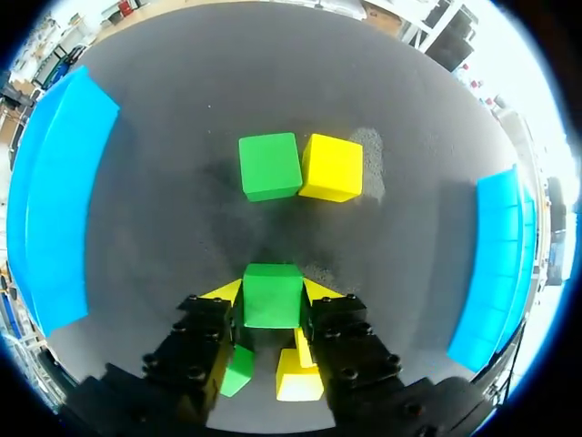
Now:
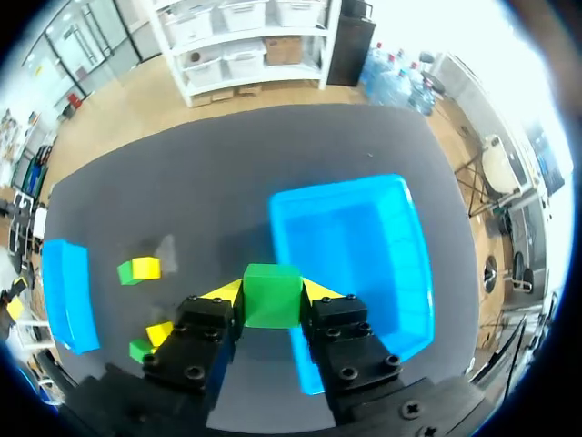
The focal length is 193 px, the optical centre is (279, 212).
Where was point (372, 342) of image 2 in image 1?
on the gripper
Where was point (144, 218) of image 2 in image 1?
[309, 70]
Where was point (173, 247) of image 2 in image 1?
[381, 142]
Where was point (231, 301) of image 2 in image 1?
on the gripper
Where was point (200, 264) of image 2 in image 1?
[423, 193]
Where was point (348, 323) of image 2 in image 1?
on the gripper
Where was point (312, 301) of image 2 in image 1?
on the gripper
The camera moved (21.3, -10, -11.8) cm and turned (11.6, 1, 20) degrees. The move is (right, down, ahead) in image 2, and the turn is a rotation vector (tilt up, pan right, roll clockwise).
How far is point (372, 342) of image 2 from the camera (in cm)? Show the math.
Same point in image 1: it moves with the camera, so can't triangulate
Estimated depth ~ 5.6 cm
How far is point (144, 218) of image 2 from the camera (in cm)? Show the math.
Same point in image 1: (309, 70)
Lens distortion: too large to triangulate
Estimated depth ~ 26.6 cm
